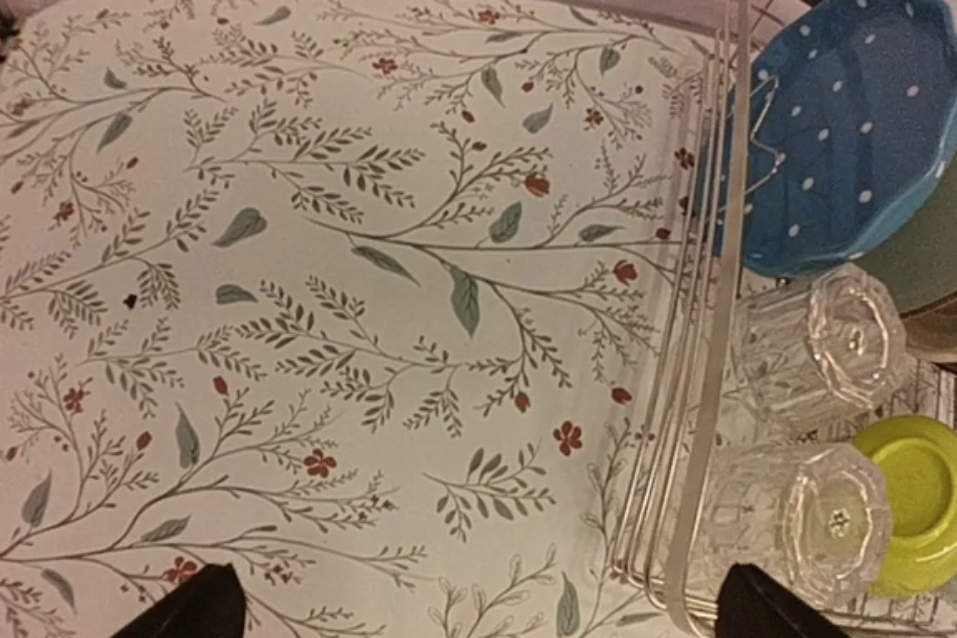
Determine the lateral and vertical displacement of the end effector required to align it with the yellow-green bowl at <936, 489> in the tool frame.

Right 23.8 cm / down 8.9 cm.

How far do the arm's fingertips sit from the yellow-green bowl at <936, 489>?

Approx. 27.2 cm.

